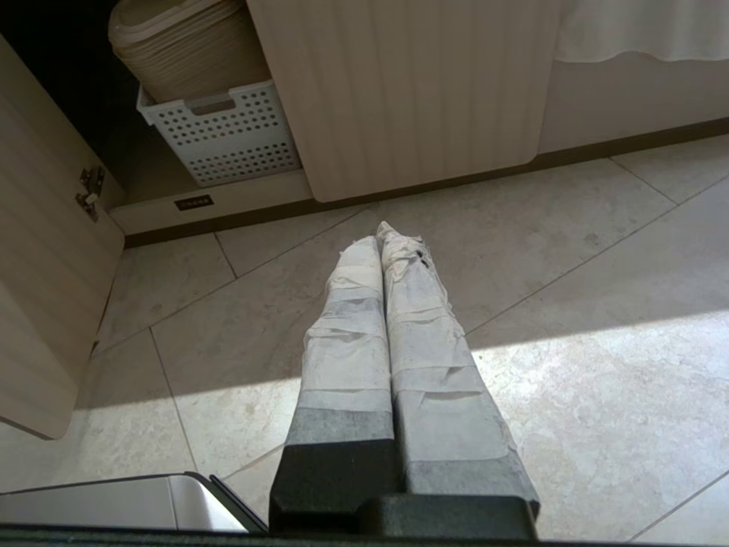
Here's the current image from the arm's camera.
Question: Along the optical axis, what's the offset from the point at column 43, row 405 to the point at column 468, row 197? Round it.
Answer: 23 centimetres

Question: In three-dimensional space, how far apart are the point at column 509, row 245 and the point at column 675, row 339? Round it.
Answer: 28 centimetres

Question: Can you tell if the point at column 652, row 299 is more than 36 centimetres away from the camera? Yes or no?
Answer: yes

